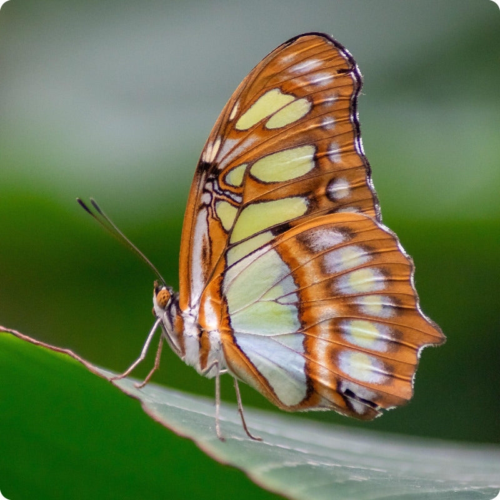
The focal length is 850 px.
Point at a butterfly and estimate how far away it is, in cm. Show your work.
Pixel: (295, 248)
Opposite edges: (276, 48), (307, 407)
Apparent size = sqrt((307 - 276)**2 + (407 - 48)**2) = 360 px
True size ~ 5.7 cm
Depth = focal length * true size / apparent size = 850 * 5.7 / 360 = 13.5 cm
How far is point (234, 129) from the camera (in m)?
0.132
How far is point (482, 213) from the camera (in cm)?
19.4
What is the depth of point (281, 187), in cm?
13.4
